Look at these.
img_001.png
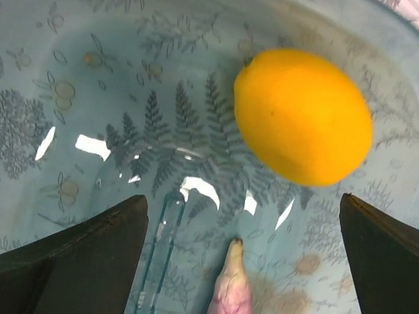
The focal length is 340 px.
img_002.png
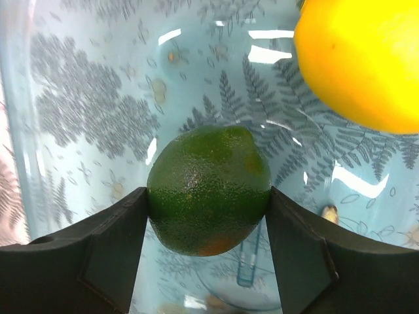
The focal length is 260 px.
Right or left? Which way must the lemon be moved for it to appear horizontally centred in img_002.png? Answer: left
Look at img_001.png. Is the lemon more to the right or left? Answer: right
